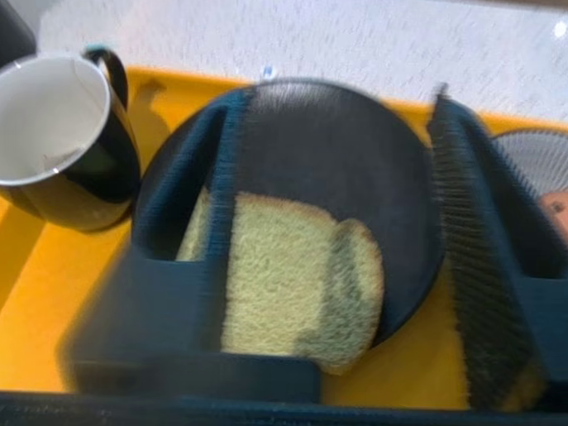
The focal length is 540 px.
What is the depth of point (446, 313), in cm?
31.5
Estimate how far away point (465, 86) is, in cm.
39.9
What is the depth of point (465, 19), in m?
0.43
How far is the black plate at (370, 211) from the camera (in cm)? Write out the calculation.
Real span ≈ 18.1 cm
Endpoints: (258, 84), (432, 281)
Span in the image = sqrt((432 - 258)^2 + (281 - 84)^2) = 263 px
Distance from the camera = focal length * real span / span in the image = 540 * 18.1 / 263 = 37.2 cm
